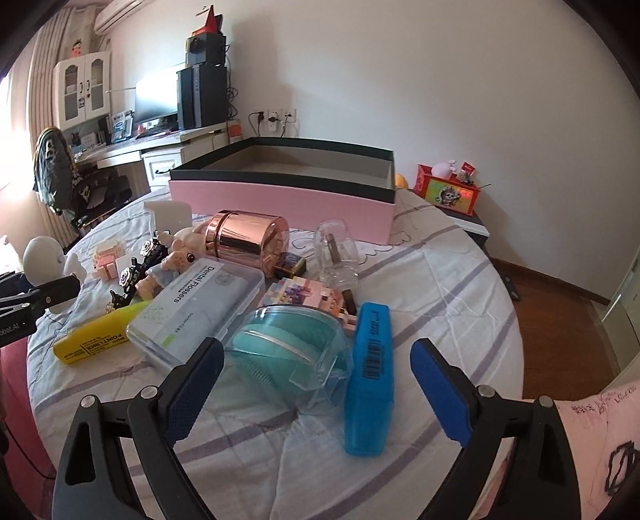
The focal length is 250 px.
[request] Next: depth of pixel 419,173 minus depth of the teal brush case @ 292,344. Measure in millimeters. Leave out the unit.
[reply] 1071
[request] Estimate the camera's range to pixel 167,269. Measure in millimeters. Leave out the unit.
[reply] 158
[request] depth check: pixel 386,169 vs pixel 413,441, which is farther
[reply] pixel 386,169
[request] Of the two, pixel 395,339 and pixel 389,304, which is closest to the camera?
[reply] pixel 395,339
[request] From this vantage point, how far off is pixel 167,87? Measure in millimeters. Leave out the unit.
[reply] 1017
